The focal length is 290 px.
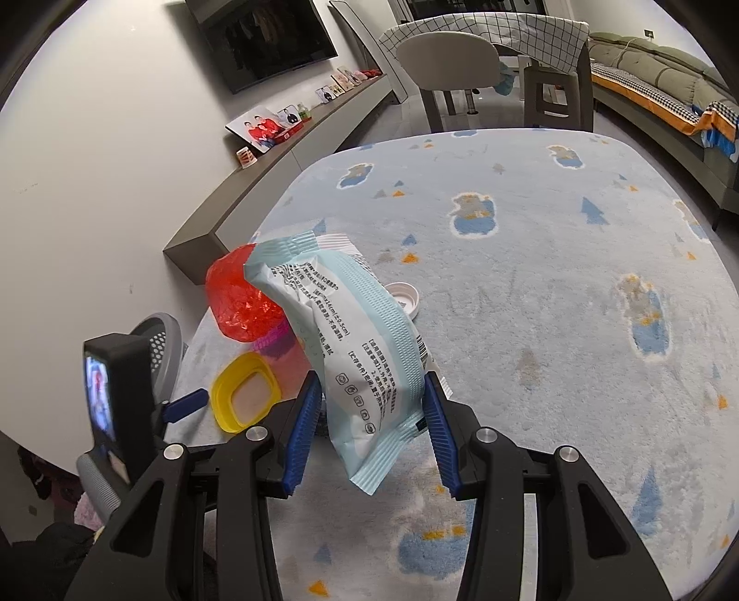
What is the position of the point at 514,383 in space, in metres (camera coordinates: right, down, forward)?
(0.099, 0.047, 0.175)

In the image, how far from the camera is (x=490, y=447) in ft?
0.231

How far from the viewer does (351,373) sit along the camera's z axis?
0.100 meters

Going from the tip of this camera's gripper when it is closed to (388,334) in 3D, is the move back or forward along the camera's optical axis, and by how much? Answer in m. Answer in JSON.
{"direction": "back", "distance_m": 0.021}

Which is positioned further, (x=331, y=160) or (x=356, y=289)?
(x=331, y=160)

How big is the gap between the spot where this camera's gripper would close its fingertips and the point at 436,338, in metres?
0.102

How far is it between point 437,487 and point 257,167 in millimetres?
1144

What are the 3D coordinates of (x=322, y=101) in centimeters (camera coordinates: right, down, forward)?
(-32.6, -142.7, 147.2)

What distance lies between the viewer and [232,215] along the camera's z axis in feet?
2.445

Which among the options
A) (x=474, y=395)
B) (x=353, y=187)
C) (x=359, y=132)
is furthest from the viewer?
(x=359, y=132)

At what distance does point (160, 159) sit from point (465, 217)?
3.559 ft

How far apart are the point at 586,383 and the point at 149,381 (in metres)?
0.273

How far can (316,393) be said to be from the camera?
0.106 metres

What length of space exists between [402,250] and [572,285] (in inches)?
6.74

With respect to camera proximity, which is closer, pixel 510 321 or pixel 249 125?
pixel 510 321

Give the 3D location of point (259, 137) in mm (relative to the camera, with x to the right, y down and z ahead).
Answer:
(-505, -803, 1020)

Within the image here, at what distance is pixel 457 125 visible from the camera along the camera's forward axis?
156.7cm

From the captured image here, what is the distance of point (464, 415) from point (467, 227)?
238mm

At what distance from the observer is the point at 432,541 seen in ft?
0.431

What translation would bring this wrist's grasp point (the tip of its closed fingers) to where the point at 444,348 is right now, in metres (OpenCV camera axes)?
(0.054, -0.012, 0.080)

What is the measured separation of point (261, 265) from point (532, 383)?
0.180 metres

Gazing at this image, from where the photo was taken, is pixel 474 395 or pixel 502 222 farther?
pixel 502 222

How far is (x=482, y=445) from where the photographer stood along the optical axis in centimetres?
7.1

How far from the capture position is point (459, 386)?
188mm

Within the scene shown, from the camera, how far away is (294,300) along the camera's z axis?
10.1 cm

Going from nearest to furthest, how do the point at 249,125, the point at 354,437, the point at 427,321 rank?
1. the point at 354,437
2. the point at 427,321
3. the point at 249,125

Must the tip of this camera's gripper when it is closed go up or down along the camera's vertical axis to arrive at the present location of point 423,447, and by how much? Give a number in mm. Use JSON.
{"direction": "down", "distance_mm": 50}
